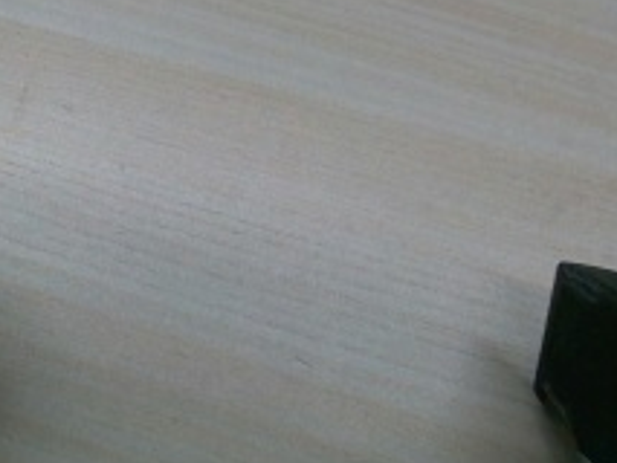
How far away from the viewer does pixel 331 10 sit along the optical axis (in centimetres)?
14.2

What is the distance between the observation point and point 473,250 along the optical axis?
12.0cm

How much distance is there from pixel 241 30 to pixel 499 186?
61mm

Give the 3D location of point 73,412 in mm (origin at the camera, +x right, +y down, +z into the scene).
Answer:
(-37, 29, 94)

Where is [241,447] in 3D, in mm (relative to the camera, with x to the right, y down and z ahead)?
(-10, 33, 97)

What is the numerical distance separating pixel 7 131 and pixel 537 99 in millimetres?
107

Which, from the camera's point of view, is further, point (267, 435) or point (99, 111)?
point (99, 111)

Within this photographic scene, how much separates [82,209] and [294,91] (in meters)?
0.049

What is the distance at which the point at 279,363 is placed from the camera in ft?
0.341

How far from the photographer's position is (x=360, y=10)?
144mm

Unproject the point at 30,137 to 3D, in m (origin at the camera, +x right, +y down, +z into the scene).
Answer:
(-0.054, -0.018, 0.115)

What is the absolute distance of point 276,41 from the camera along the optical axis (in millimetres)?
136

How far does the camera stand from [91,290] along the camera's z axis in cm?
10.4

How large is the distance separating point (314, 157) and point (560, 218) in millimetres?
46

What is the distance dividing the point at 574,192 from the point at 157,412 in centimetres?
8.7

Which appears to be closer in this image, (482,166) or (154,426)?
(154,426)

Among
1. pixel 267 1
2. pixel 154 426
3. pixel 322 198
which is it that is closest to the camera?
pixel 154 426

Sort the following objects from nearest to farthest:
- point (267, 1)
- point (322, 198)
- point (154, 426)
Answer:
point (154, 426)
point (322, 198)
point (267, 1)

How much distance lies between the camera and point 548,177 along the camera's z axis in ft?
0.425

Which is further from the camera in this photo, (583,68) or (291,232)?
(583,68)

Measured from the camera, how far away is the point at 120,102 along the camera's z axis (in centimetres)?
12.2

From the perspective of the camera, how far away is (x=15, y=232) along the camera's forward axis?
106mm

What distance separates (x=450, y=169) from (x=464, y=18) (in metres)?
0.041
